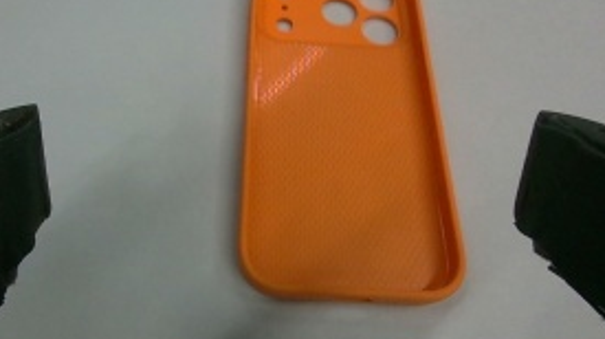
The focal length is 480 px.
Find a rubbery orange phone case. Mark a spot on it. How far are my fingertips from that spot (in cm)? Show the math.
Where the fingertips would meet: pixel (281, 136), depth: about 11.2 cm
Rubbery orange phone case: pixel (348, 212), depth: about 17.2 cm
Forward = object depth - fingertip depth = 17.2 - 11.2 = 6.0 cm
Right of the fingertips: about 3.0 cm
Down from the fingertips: about 3.1 cm
Straight-line distance = sqrt(forward^2 + right^2 + down^2) = sqrt(6.0^2 + 3.0^2 + 3.1^2) = 7.4 cm
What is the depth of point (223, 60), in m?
0.208
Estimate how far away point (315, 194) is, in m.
0.176
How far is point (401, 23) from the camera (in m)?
0.220
